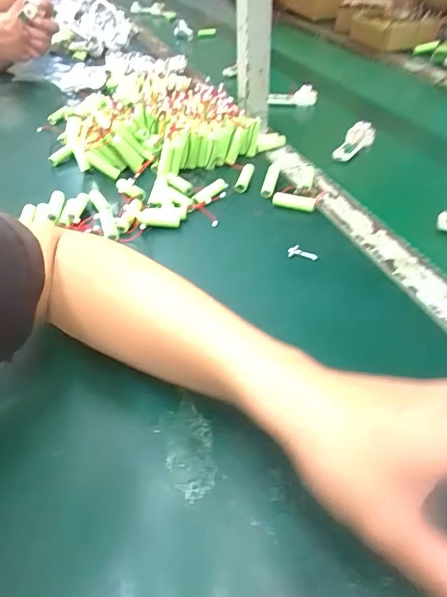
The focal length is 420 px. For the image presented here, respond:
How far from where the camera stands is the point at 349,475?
19.8cm

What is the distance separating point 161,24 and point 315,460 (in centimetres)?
163.4

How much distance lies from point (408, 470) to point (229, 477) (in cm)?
12.8

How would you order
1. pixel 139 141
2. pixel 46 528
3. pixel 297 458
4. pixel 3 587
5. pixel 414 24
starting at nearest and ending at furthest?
1. pixel 297 458
2. pixel 3 587
3. pixel 46 528
4. pixel 139 141
5. pixel 414 24

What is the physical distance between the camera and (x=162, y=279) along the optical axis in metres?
0.31

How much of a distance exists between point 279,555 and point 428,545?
95 mm

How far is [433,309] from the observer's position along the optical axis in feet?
1.26

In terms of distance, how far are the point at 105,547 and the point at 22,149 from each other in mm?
895

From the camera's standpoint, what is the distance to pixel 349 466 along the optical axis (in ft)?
0.65

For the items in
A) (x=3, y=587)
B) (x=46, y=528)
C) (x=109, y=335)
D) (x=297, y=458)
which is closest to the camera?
(x=297, y=458)

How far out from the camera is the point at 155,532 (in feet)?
0.85

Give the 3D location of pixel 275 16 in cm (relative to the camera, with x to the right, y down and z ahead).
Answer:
(18.6, -99.7, 147.7)

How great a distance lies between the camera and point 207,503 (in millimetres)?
269

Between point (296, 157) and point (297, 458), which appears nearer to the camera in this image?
point (297, 458)

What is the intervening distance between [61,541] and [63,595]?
30 mm

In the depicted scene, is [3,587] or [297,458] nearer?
[297,458]

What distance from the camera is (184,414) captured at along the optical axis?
0.31 meters

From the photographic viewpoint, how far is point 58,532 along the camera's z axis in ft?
0.87

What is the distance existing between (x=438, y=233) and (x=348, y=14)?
3.496ft

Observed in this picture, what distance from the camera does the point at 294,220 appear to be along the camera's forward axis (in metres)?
0.49

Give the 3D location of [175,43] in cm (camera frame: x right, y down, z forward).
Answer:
(-14.6, -78.2, 127.9)

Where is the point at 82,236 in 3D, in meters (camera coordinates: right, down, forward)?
(-0.113, -0.050, 0.336)

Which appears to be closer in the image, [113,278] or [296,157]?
[113,278]
